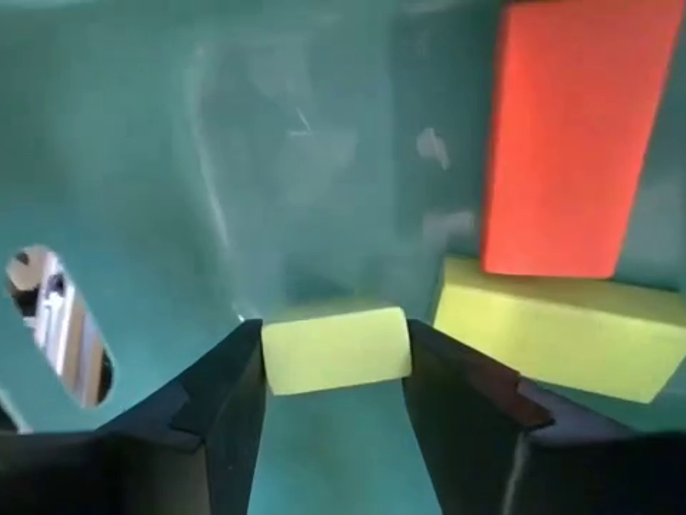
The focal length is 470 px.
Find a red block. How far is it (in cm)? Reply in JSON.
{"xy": [572, 136], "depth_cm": 9.4}
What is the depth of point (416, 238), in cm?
13.6
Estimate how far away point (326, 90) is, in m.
0.12
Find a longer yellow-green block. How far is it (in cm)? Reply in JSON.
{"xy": [565, 336], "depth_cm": 12.4}
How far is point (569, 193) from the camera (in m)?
0.10
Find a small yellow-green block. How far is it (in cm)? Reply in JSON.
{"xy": [336, 348], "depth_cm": 9.4}
